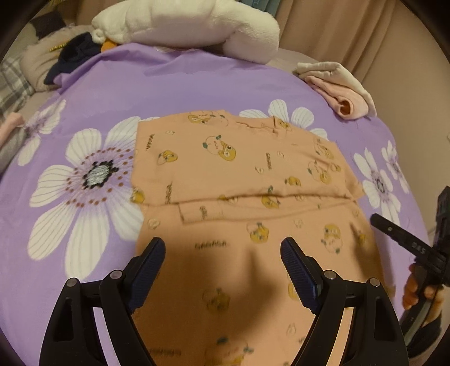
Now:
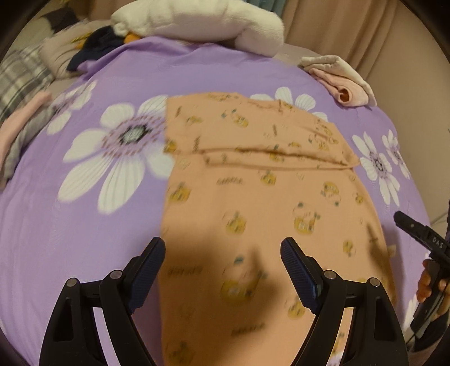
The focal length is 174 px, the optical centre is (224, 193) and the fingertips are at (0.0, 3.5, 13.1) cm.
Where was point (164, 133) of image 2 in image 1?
[131, 176]
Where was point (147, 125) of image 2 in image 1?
[114, 161]
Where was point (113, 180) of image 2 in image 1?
[77, 239]
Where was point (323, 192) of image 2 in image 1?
[323, 239]
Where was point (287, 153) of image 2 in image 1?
[284, 195]
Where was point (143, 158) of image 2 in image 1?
[107, 210]
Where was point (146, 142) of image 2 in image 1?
[111, 186]
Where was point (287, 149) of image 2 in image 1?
[283, 190]
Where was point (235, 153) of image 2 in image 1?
[218, 202]
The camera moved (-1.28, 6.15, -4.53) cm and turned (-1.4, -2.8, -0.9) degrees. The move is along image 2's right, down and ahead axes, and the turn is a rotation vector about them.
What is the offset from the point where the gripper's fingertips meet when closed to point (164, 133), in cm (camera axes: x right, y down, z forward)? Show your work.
Same point in image 1: (131, 176)
Lens distortion: too large to triangulate
Estimated depth ≈ 24.5 cm
Right of the camera ≈ -9.1 cm
Down from the camera ≈ -9.2 cm
From the fingertips = (right, down, depth) - fingertips = (-9.1, -9.2, 24.5) - (0.0, 3.5, 13.1) = (-9.1, -12.7, 11.4) cm
If I closed now, would that point be between the fingertips? no
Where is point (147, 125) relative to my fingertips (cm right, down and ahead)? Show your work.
Same point in image 1: (114, 161)
Lens distortion: too large to triangulate
Estimated depth ≈ 25.0 cm
Right of the camera ≈ -12.6 cm
Down from the camera ≈ -11.1 cm
From the fingertips = (right, down, depth) - fingertips = (-12.6, -11.1, 25.0) - (0.0, 3.5, 13.1) = (-12.6, -14.6, 11.9) cm
If I closed now, would that point be between the fingertips? no
